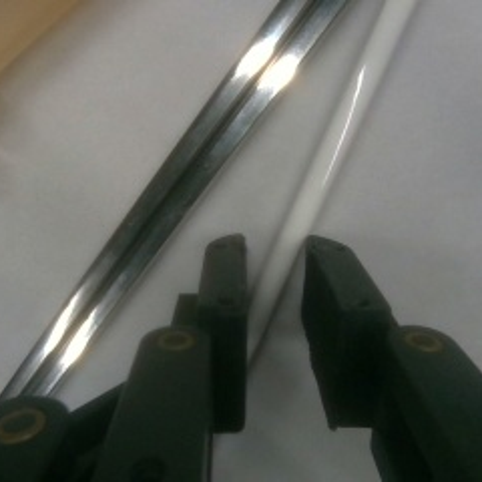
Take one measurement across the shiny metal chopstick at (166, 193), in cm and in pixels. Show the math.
Real size ≈ 1.1 cm
Edge pixels: (151, 183), (187, 209)
Apparent size = sqrt((187 - 151)^2 + (209 - 183)^2) = 44 px
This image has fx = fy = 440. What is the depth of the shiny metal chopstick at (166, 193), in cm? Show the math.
Depth = focal length * real size / apparent size = 440 * 1.1 / 44 = 11.0 cm
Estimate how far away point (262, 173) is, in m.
0.110
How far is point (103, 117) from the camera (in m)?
0.110
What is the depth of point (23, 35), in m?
0.104
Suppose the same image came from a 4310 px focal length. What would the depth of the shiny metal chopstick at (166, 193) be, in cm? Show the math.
Depth = focal length * real size / apparent size = 4310 * 1.1 / 44 = 107.8 cm
